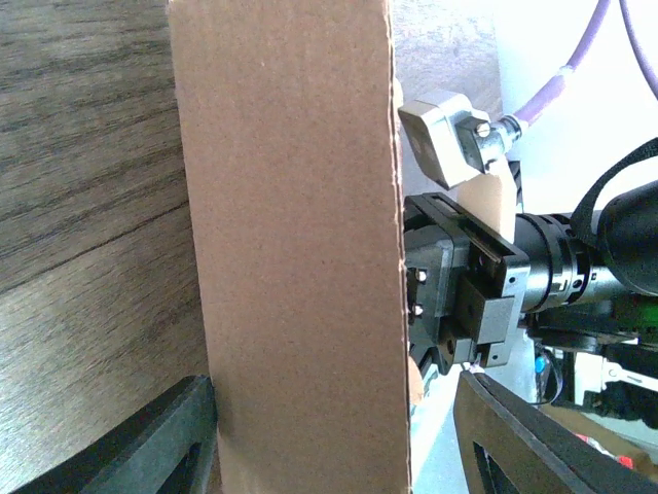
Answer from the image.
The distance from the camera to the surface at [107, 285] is 14.7 centimeters.
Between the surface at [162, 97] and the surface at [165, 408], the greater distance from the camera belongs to the surface at [162, 97].
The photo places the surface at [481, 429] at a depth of 7.9 centimeters.
